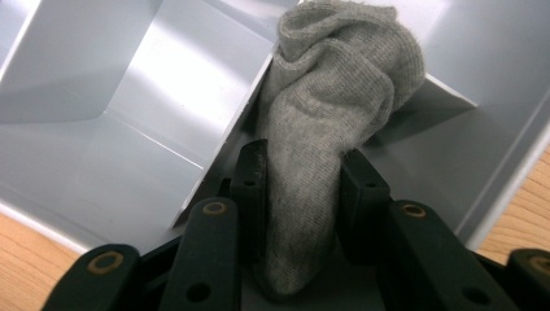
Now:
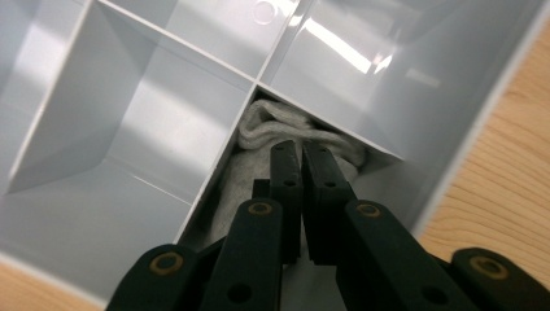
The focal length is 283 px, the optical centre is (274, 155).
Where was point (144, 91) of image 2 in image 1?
[156, 34]
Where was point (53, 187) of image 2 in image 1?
[43, 129]
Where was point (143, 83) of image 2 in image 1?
[155, 25]
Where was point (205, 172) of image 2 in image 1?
[221, 133]
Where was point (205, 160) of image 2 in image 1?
[221, 118]
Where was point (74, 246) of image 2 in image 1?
[65, 190]
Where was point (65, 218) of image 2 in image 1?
[56, 160]
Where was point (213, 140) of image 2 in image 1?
[232, 97]
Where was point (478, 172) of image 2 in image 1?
hidden
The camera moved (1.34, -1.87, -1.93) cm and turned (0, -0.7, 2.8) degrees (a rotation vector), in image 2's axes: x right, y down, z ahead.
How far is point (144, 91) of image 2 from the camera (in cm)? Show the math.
Same point in image 1: (156, 34)
Lens distortion: small
Corrected for the turn = (156, 34) rotated by (0, 0.7, -2.8) degrees = (154, 40)
Disparity in y = 40 − 91 = -51 px
Pixels from centre = 40 − 155 = -115 px
Depth = (focal length × move down − pixels from centre × move ahead) / disparity = (283 × (-1.87) − (-115) × (-1.93)) / (-51) = (-529.21 − 221.95) / (-51) = -751.16 / (-51) = 14.7 cm
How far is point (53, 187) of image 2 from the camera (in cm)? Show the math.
Same point in image 1: (43, 129)
Lens distortion: small
Corrected for the turn = (43, 129) rotated by (0, 0.7, -2.8) degrees = (48, 140)
Disparity in y = 140 − 187 = -47 px
Pixels from centre = 140 − 155 = -15 px
Depth = (focal length × move down − pixels from centre × move ahead) / disparity = (283 × (-1.87) − (-15) × (-1.93)) / (-47) = (-529.21 − 28.95) / (-47) = -558.16 / (-47) = 11.9 cm
